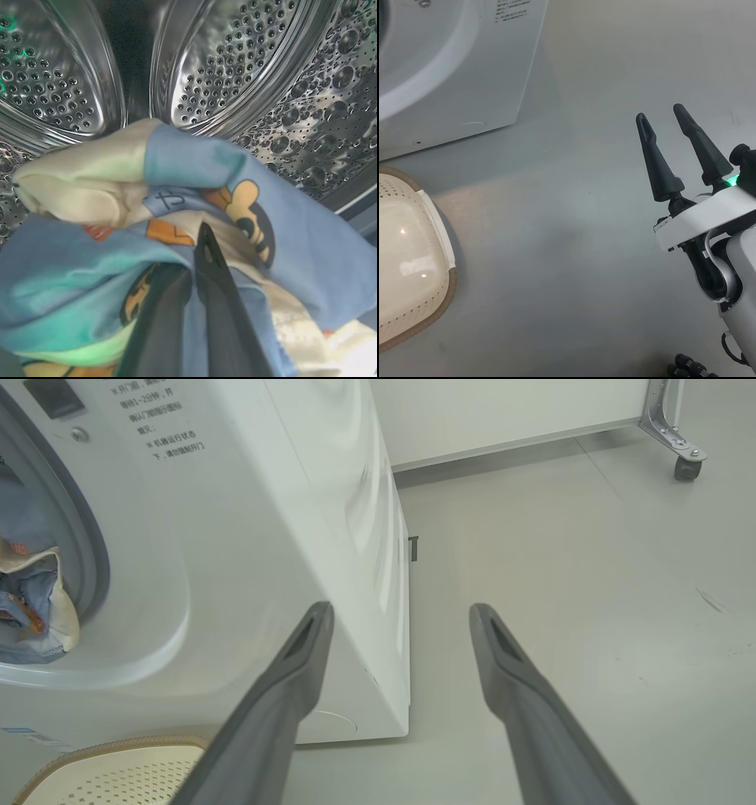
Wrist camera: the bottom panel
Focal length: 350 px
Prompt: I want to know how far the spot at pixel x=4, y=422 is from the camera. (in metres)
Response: 0.169 metres.

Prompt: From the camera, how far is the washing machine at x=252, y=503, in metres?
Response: 0.185 metres.

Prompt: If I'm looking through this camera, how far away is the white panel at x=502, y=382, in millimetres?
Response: 629 millimetres.

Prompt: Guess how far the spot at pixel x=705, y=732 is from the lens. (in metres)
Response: 0.368 metres.

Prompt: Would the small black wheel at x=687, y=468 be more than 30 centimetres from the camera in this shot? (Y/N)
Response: Y.

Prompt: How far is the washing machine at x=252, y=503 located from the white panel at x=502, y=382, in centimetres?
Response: 63.5 centimetres.

